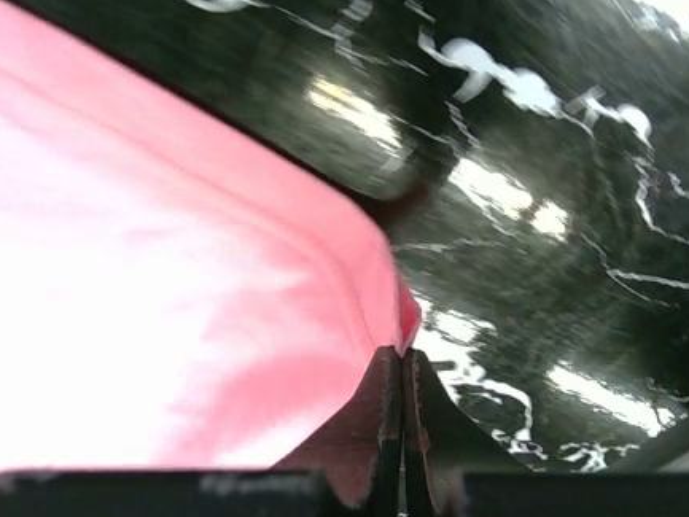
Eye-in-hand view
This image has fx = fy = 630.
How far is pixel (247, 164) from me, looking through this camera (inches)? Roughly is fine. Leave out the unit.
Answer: 7
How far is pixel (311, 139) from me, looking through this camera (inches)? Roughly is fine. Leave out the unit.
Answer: 6
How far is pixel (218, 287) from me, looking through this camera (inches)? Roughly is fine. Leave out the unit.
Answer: 8
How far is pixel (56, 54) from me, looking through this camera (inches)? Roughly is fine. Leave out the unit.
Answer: 6
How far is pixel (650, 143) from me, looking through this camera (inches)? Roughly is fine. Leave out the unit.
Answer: 6
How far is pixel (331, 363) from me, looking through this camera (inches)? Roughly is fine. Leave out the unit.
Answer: 8
